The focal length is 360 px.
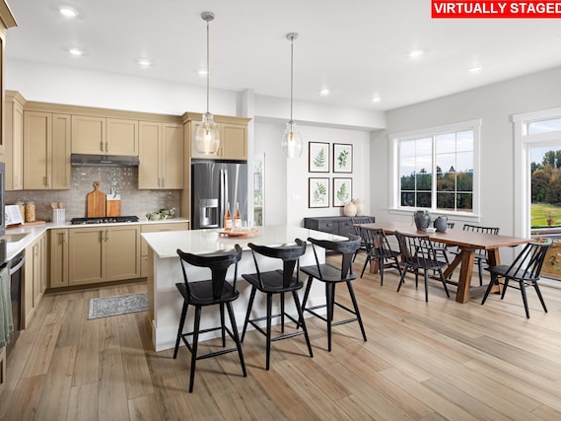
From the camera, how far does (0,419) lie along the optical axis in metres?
2.02

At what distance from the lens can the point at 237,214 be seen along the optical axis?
3586 mm

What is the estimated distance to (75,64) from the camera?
4.53 metres

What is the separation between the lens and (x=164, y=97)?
5.20 metres

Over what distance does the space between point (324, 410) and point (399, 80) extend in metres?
4.67

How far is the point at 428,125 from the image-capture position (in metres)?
6.60

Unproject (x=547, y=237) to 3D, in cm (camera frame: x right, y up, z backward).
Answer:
(378, -38, -515)

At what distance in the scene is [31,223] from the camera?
14.5ft

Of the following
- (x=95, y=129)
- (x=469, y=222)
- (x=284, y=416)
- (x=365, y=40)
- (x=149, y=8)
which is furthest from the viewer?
(x=469, y=222)

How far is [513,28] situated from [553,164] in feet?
7.76

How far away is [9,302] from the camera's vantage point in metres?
2.03

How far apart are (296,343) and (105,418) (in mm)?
1547

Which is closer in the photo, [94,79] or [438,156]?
[94,79]

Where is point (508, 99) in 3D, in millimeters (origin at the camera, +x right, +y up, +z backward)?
(3359, 1645, -5353)

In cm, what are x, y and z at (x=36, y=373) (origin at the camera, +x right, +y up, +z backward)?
(-177, -118, -253)

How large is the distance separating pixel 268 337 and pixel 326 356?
550mm

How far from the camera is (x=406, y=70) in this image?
4858 mm

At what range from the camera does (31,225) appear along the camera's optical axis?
14.2ft

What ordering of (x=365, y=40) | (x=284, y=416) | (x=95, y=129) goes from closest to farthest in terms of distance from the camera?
(x=284, y=416) → (x=365, y=40) → (x=95, y=129)

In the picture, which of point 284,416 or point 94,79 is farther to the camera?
point 94,79

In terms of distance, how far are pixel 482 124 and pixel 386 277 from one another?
2.87m

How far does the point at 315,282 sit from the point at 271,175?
3681mm
